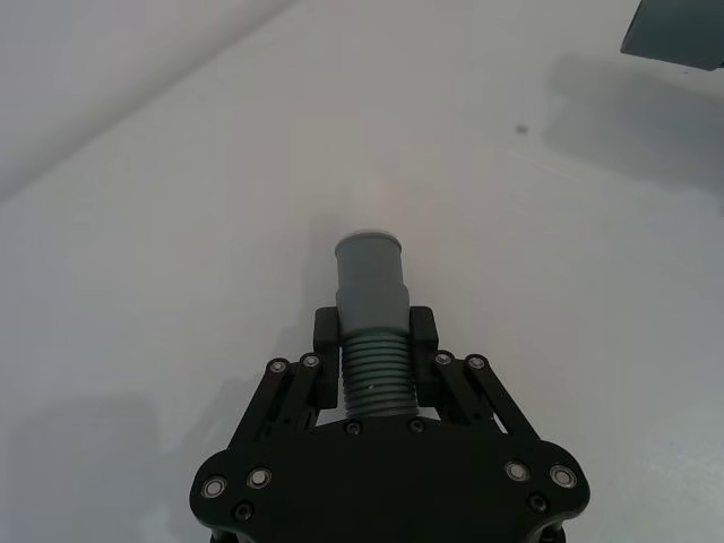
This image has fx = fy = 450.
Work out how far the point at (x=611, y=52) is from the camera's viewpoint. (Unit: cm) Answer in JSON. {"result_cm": 24.6}
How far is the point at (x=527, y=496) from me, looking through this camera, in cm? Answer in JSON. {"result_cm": 8.8}
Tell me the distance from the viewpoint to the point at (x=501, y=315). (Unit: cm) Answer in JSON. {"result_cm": 17.8}
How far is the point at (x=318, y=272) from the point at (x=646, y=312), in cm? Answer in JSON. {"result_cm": 13.5}
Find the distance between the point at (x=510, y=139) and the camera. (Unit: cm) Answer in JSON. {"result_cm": 22.3}
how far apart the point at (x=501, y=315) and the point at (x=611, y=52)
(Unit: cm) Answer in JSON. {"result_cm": 17.7}
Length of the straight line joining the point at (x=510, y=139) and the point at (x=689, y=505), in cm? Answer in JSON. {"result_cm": 16.6}
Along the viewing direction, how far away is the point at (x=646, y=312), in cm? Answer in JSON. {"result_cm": 17.4}
